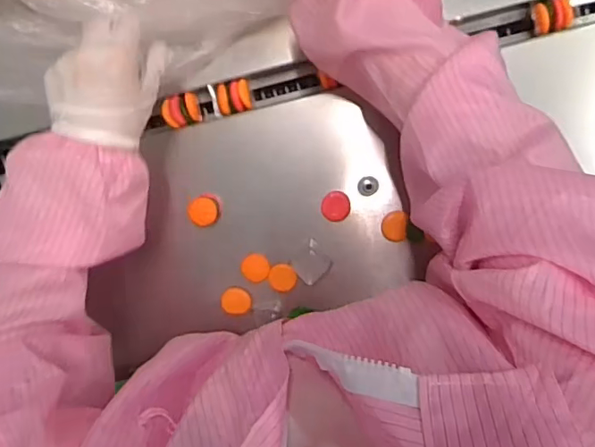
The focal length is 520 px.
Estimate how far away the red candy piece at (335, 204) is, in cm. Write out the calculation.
Opposite edges: (335, 190), (335, 222)
Real size ≈ 3.2 cm
Size in pixels = 222 − 190 = 32 px
Depth = focal length × real size ÷ size in pixels = 520 × 3.2 ÷ 32 = 52.0 cm
